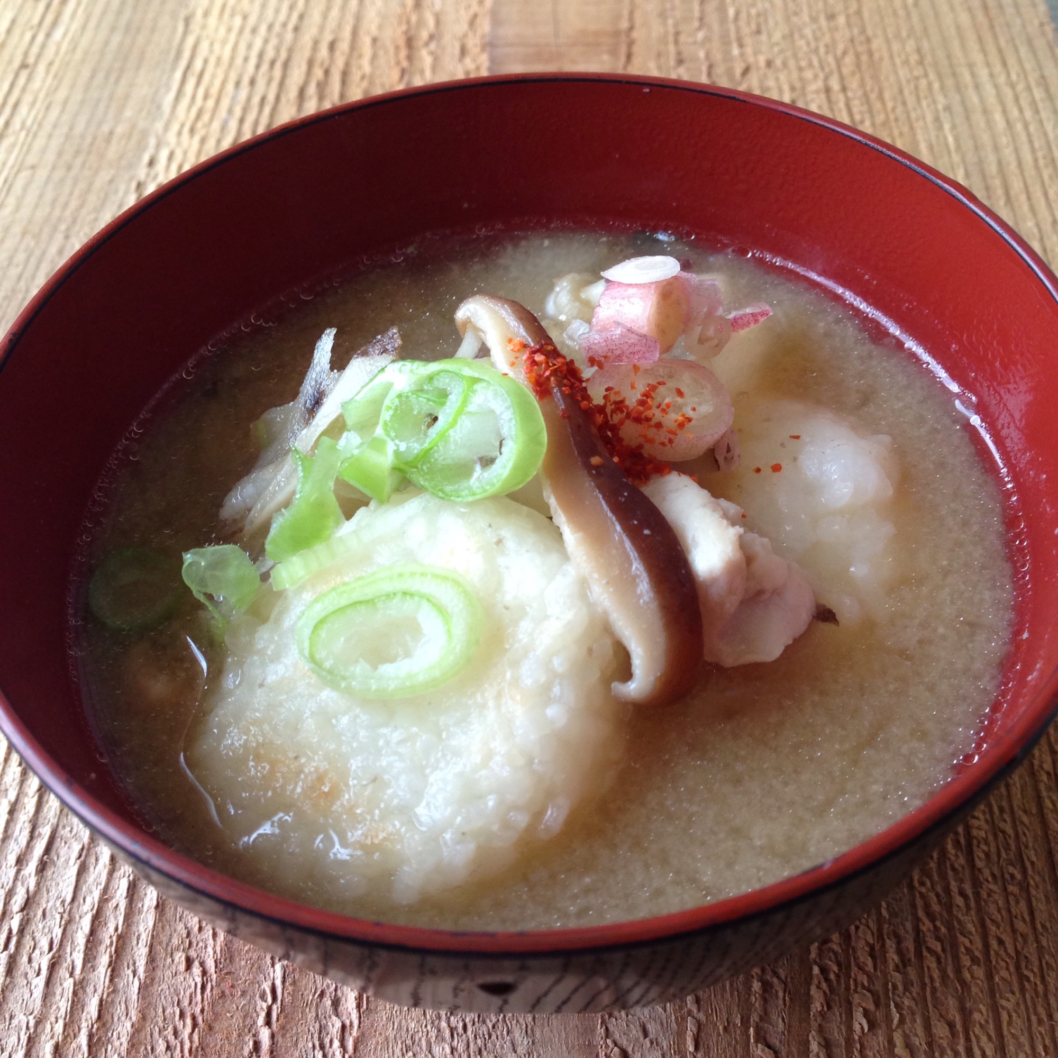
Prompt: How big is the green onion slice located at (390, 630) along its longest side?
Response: About 2.0 centimeters

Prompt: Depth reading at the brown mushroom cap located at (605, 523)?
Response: About 16.5 centimeters

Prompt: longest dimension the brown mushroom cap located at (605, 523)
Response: About 4.6 centimeters

